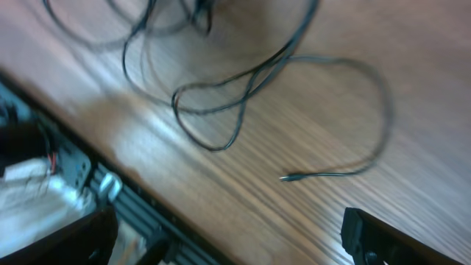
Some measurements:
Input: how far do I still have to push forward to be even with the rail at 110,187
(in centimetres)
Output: 20.6 centimeters.
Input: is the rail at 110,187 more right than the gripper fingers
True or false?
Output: False.
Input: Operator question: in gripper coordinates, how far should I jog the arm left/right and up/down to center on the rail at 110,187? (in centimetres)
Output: 17.8 centimeters left, then 14.4 centimeters down.
